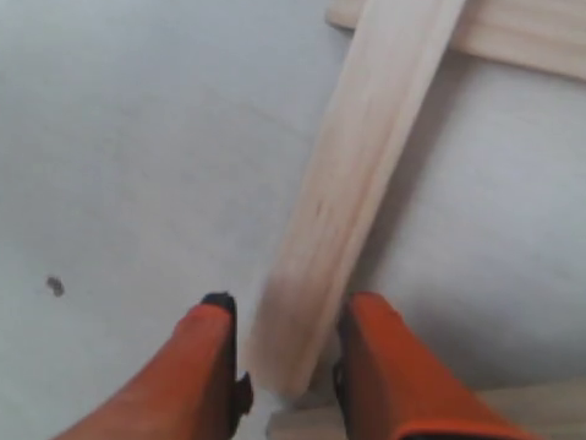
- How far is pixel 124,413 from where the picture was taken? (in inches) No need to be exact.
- Depth: 3 in.
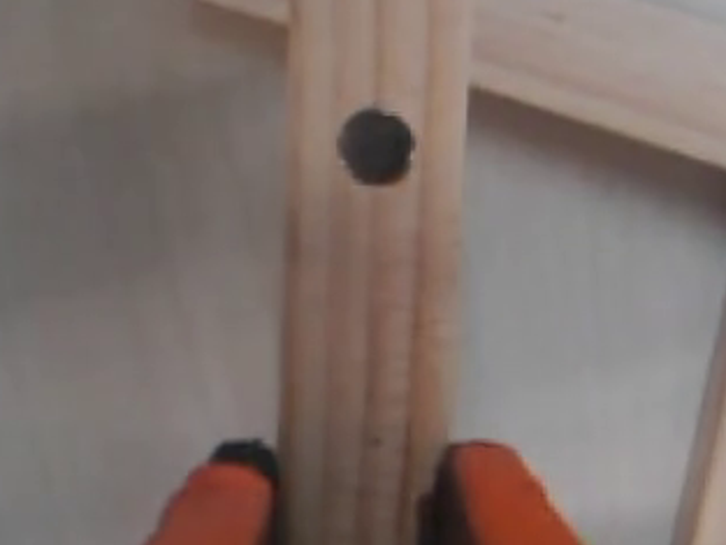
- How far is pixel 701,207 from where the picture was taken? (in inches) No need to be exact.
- Depth: 6 in.
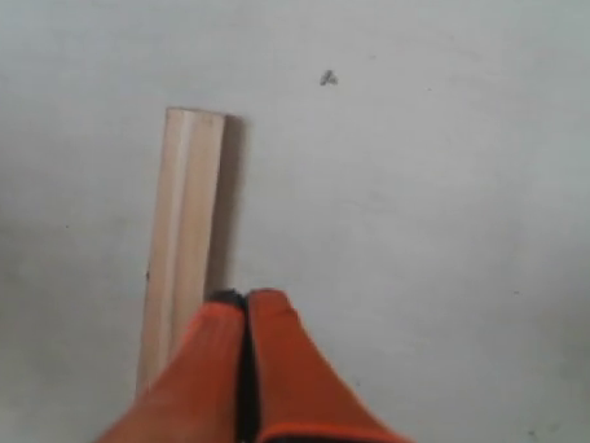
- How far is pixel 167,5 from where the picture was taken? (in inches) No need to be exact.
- Depth: 7 in.
